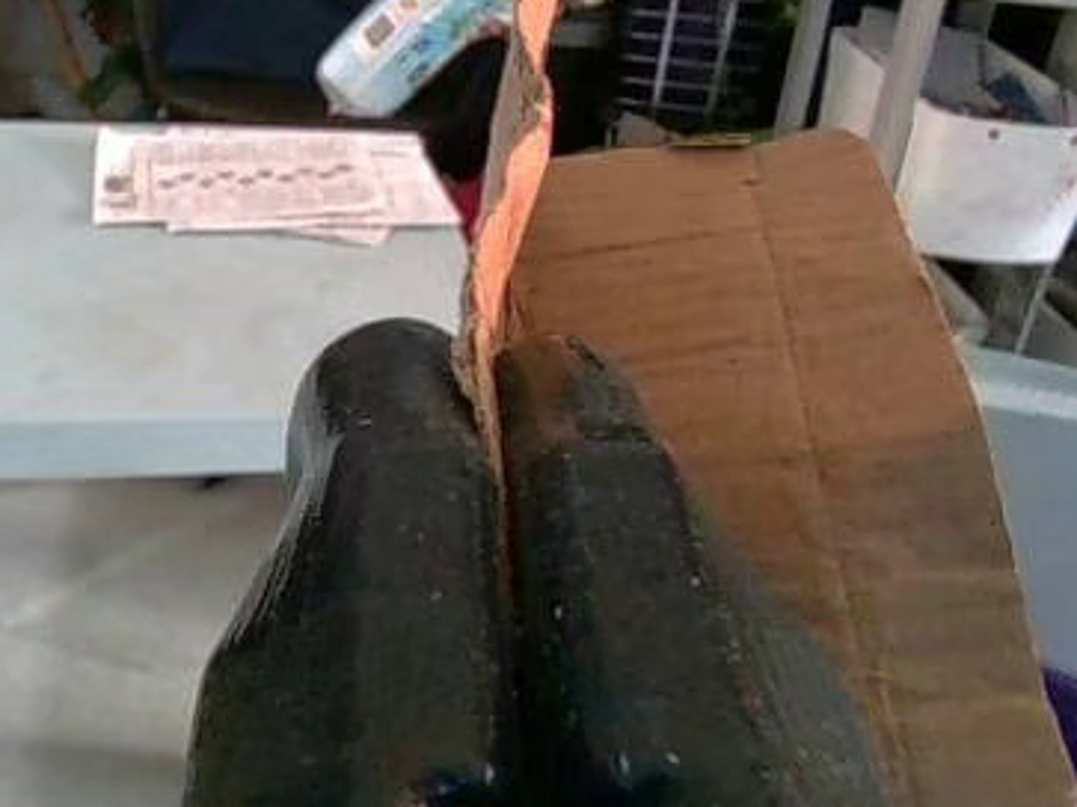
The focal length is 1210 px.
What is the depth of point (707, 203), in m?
0.158
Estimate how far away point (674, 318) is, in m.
0.147
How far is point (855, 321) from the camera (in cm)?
14.1
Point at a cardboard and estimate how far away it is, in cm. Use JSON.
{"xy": [749, 280], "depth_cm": 14.8}
